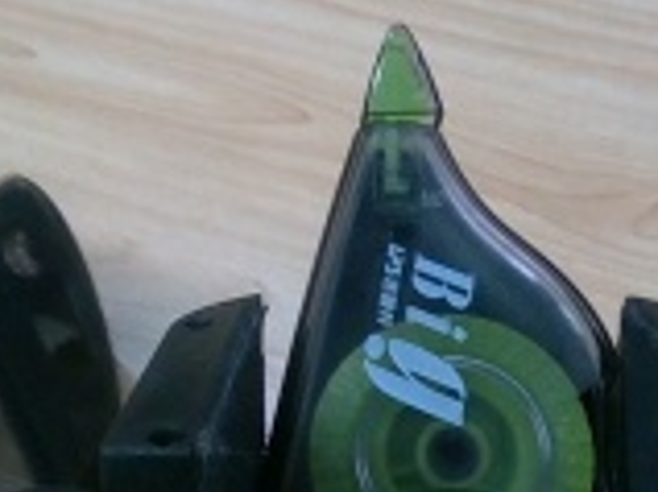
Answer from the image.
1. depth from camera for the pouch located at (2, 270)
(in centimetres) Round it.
Close to 16 cm.
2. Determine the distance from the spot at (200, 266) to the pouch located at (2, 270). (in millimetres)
85 mm or so.
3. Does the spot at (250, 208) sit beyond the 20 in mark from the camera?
no
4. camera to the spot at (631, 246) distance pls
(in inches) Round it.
It's roughly 9 in from the lens.
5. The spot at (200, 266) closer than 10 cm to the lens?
no
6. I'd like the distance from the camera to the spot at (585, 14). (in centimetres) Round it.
Estimated at 29 cm.
